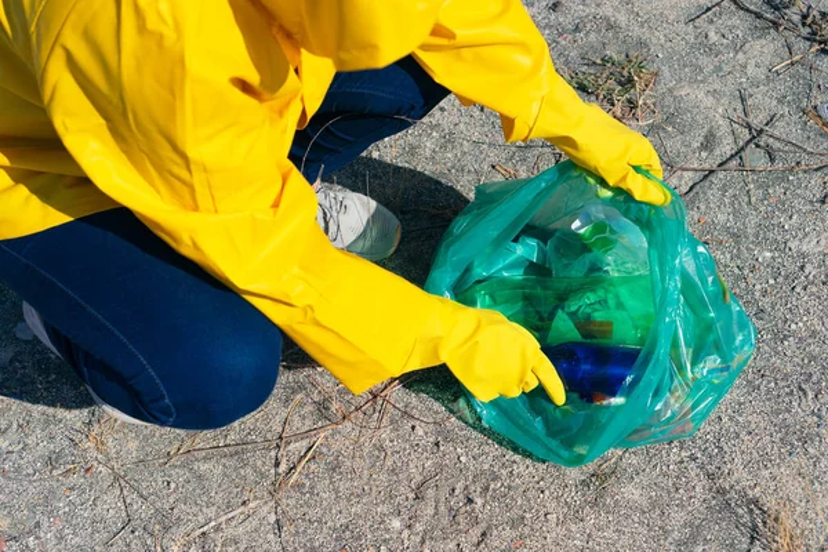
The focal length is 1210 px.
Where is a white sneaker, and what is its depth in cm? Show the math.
Position in the image: (46, 341)
Edges: (24, 301), (135, 424)
Apparent size = sqrt((135 - 24)^2 + (424 - 301)^2) = 166 px
True size ≈ 22.0 cm
Depth = focal length * true size / apparent size = 1210 * 22.0 / 166 = 160.4 cm
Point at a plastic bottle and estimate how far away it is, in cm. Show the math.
Position in the image: (594, 369)
Edges: (541, 349), (631, 377)
Apparent size = sqrt((631 - 541)^2 + (377 - 349)^2) = 94 px
True size ≈ 12.9 cm
Depth = focal length * true size / apparent size = 1210 * 12.9 / 94 = 166.1 cm
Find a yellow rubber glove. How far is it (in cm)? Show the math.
Position in the image: (493, 353)
Edges: (438, 322), (565, 398)
Apparent size = sqrt((565 - 438)^2 + (398 - 322)^2) = 148 px
True size ≈ 18.6 cm
Depth = focal length * true size / apparent size = 1210 * 18.6 / 148 = 152.1 cm
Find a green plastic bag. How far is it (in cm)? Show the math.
Position in the image: (596, 300)
Edges: (478, 192), (710, 413)
Apparent size = sqrt((710 - 478)^2 + (413 - 192)^2) = 320 px
True size ≈ 44.9 cm
Depth = focal length * true size / apparent size = 1210 * 44.9 / 320 = 169.8 cm
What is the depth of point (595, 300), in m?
1.754
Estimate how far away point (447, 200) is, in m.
1.914
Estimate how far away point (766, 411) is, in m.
1.754
